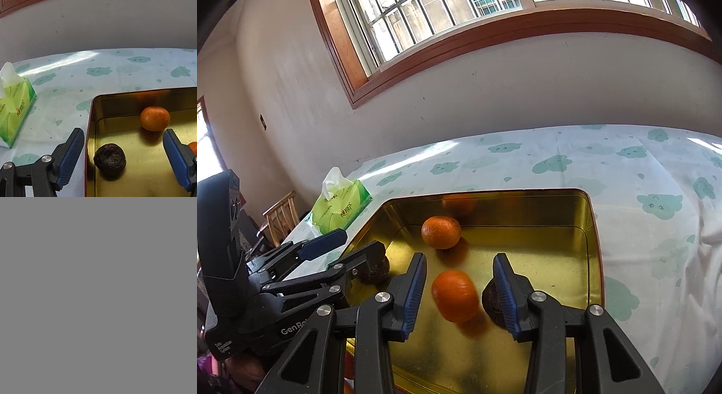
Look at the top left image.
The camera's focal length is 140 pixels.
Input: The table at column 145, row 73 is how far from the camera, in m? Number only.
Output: 0.322
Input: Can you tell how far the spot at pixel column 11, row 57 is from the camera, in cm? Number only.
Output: 65.8
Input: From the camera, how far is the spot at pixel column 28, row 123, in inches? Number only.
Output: 9.5
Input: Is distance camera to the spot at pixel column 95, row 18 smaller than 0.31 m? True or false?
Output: False
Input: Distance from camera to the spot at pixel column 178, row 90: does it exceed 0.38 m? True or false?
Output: False
